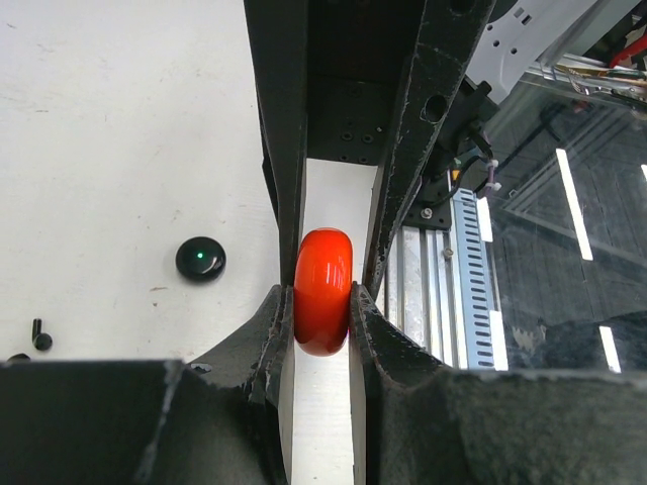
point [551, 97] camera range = 0.670 metres
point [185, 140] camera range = 0.477 metres
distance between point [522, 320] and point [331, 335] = 0.400 metres
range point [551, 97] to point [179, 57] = 0.601 metres
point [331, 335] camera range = 0.136 metres
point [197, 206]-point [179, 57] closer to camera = point [197, 206]
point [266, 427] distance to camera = 0.070 metres
